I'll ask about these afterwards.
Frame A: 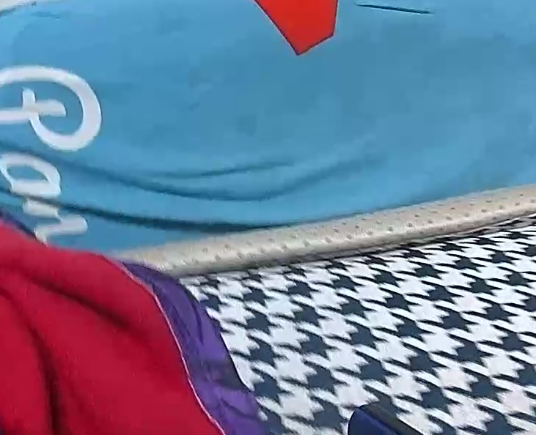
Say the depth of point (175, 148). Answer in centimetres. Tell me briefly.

Somewhere near 32.3 cm.

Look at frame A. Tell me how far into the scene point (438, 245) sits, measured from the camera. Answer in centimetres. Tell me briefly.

About 32.3 cm from the camera.

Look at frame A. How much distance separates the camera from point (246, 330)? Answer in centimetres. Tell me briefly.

Its depth is about 27.0 cm.

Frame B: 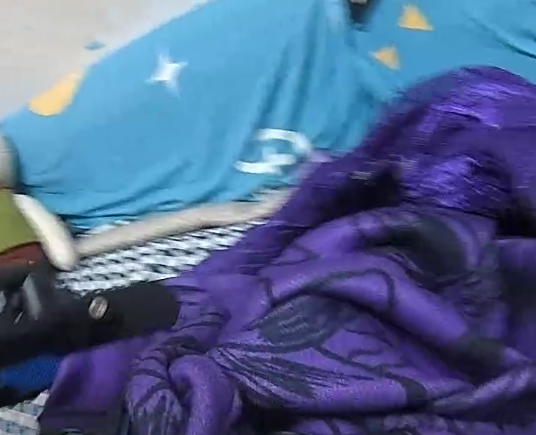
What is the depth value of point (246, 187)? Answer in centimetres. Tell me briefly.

The depth is 49.0 cm.

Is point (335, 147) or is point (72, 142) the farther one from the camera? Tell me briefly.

Point (72, 142) is further away.

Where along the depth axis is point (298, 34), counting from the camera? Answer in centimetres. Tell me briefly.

41.4 cm.

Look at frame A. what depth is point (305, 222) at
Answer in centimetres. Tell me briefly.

I'd estimate 33.7 cm.

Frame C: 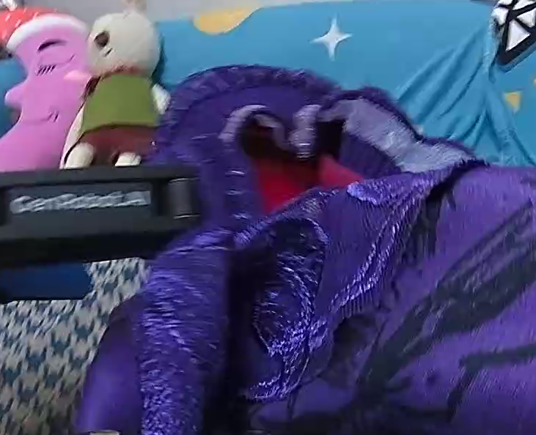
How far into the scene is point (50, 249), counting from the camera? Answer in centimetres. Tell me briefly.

It's about 13.4 cm away.

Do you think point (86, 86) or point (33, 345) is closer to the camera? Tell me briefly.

point (33, 345)

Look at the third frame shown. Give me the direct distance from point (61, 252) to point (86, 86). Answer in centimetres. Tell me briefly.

Around 61.0 cm, point to point.

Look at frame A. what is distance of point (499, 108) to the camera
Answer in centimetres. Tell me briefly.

I'd say 33.9 cm.

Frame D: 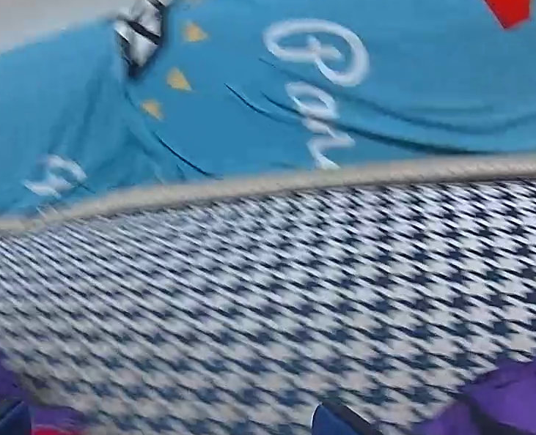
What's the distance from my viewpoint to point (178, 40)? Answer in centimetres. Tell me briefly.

47.0 cm, roughly.

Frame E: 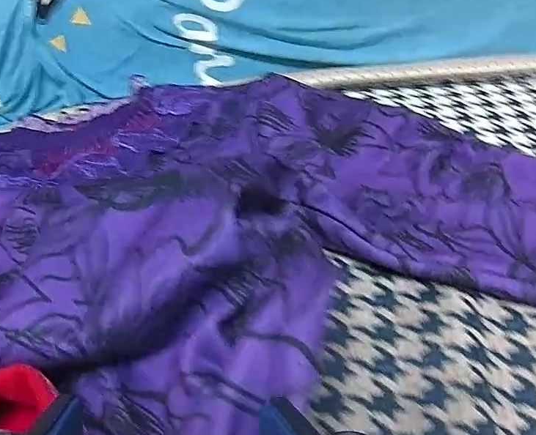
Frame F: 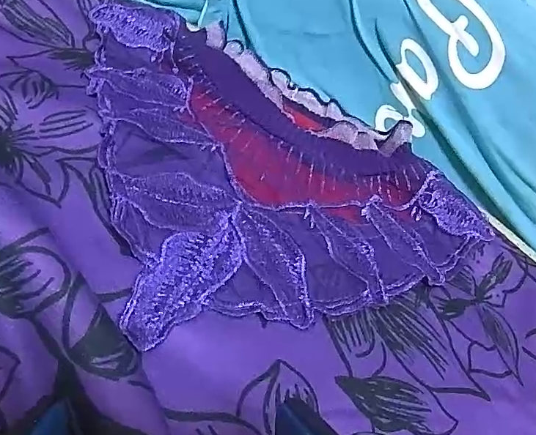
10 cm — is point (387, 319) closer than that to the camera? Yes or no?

No.

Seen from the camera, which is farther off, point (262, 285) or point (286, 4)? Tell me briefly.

It would be point (286, 4).

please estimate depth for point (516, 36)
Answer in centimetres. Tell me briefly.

36.0 cm, roughly.

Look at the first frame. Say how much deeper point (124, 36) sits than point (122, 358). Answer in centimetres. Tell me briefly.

Just about 12.1 cm.

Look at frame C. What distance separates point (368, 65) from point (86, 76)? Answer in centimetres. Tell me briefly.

It comes to 40.3 cm.

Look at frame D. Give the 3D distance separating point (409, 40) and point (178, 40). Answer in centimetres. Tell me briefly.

Approximately 20.1 cm.

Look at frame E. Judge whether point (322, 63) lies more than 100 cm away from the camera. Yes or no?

No.

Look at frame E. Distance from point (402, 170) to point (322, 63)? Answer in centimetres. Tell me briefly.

Looks like 18.7 cm.

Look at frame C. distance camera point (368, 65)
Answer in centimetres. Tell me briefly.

Looks like 54.7 cm.

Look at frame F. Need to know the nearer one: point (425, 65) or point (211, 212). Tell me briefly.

Point (211, 212) is closest.

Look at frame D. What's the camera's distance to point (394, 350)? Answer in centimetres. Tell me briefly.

That's 30.6 cm.

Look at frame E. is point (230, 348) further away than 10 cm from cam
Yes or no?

Yes.

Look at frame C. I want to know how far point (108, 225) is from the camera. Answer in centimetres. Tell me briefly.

13.7 cm.

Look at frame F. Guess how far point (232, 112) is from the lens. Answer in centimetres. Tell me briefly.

Around 31.5 cm.

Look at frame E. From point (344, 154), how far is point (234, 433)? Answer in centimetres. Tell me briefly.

About 22.0 cm apart.

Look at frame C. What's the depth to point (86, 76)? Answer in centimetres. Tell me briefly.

About 72.8 cm from the camera.

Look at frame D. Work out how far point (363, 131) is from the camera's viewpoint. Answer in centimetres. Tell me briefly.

Approximately 46.1 cm.

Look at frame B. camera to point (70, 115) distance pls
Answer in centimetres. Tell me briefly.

The camera is 57.2 cm from point (70, 115).

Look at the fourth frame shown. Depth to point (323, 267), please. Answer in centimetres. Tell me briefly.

It's about 37.6 cm away.

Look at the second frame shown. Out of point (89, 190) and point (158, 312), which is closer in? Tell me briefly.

The closer one is point (158, 312).

